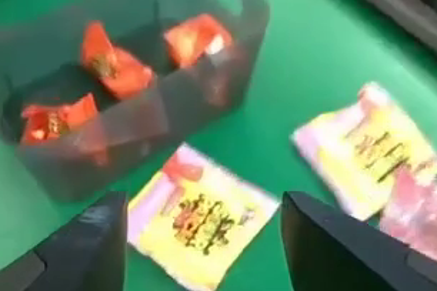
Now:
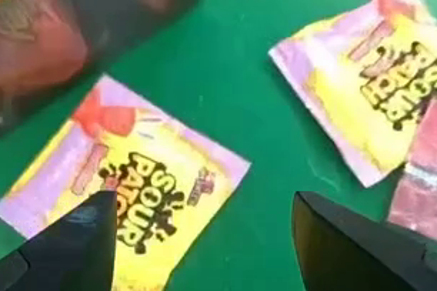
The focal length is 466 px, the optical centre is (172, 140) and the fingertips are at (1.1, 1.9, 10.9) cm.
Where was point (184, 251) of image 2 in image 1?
[236, 256]
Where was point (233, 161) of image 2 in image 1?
[267, 201]
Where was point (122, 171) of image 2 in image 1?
[194, 204]
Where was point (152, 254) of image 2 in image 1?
[213, 256]
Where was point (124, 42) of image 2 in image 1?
[195, 124]
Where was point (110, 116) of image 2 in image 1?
[186, 169]
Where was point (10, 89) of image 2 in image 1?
[126, 148]
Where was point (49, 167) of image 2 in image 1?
[145, 200]
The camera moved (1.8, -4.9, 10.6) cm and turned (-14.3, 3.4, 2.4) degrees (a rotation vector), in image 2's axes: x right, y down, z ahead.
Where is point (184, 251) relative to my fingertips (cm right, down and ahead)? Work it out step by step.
In image 1: (236, 256)
Lens distortion: small
Corrected for the turn = (236, 256) rotated by (14.3, -3.4, -2.4) degrees = (209, 135)
Parallax in y = 135 - 251 = -116 px
Pixels from centre = 135 - 140 = -5 px
Depth = (focal length · move down - pixels from centre · move ahead) / parallax = (466 · (-4.9) - (-5) · 10.6) / (-116) = (-2283.4 - (-53)) / (-116) = -2230.4 / (-116) = 19.2 cm
Right of the camera = (x - centre x) · depth / focal length = (184 - 172) · 19.2 / 466 = 0.5 cm
Down from the camera = (y - centre y) · depth / focal length = (251 - 140) · 19.2 / 466 = 4.6 cm
From the fingertips = (right, down, depth) - fingertips = (0.5, 4.6, 19.2) - (1.1, 1.9, 10.9) = (-0.6, 2.7, 8.3) cm
Would the fingertips close on that exact spot? no
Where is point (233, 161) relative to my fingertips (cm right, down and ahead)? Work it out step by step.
In image 1: (267, 201)
Lens distortion: small
Corrected for the turn = (267, 201) rotated by (14.3, -3.4, -2.4) degrees = (238, 81)
Parallax in y = 81 - 161 = -80 px
Pixels from centre = 81 - 140 = -59 px
Depth = (focal length · move down - pixels from centre · move ahead) / parallax = (466 · (-4.9) - (-59) · 10.6) / (-80) = (-2283.4 - (-625.4)) / (-80) = -1658 / (-80) = 20.7 cm
Right of the camera = (x - centre x) · depth / focal length = (233 - 172) · 20.7 / 466 = 2.7 cm
Down from the camera = (y - centre y) · depth / focal length = (161 - 140) · 20.7 / 466 = 0.9 cm
From the fingertips = (right, down, depth) - fingertips = (2.7, 0.9, 20.7) - (1.1, 1.9, 10.9) = (1.6, -1.0, 9.8) cm
Would the fingertips close on that exact spot? no
